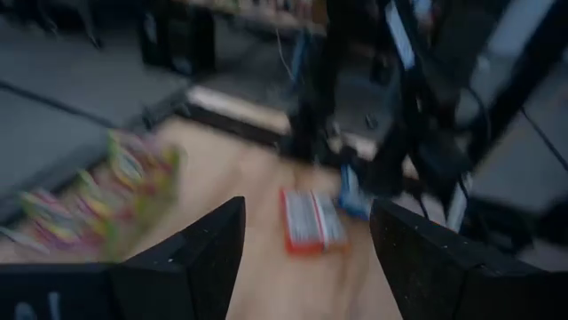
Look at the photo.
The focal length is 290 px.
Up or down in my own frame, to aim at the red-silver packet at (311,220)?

Down.

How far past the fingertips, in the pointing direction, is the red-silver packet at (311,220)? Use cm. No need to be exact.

37 centimetres.

